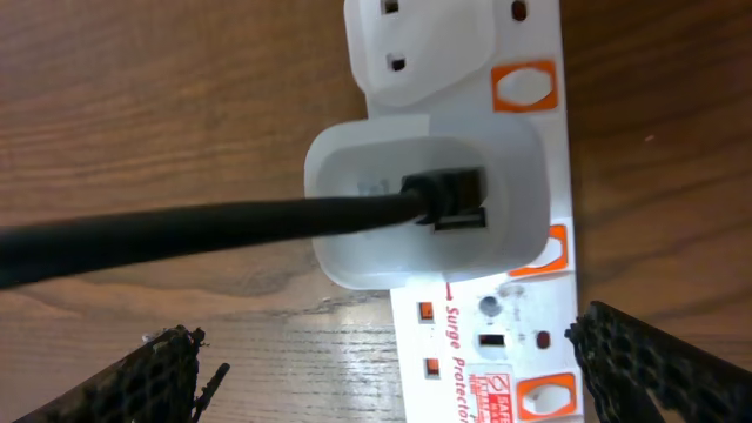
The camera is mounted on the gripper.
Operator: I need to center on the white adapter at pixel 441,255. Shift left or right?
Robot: It's right for the white adapter at pixel 441,255.
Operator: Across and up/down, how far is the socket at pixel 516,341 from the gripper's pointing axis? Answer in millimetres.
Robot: Go 50 millimetres right and 25 millimetres down.
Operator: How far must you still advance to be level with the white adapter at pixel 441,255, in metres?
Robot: 0.015 metres or so.
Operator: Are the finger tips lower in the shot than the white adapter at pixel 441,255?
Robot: Yes.
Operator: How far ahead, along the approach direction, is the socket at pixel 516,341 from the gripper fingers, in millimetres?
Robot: The socket at pixel 516,341: 30 millimetres.
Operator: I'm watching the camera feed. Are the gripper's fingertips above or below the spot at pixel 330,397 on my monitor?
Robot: The gripper's fingertips appear above the spot at pixel 330,397 in the picture.
